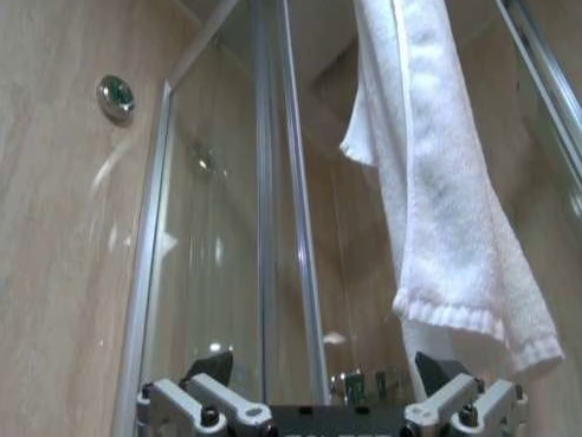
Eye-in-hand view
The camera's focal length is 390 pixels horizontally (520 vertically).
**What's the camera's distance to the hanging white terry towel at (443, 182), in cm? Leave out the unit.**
36.3

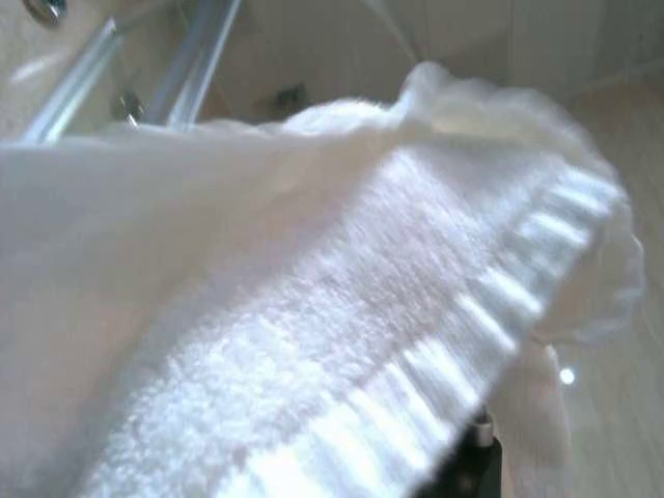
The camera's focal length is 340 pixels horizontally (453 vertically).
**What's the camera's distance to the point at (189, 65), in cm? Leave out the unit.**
67.2

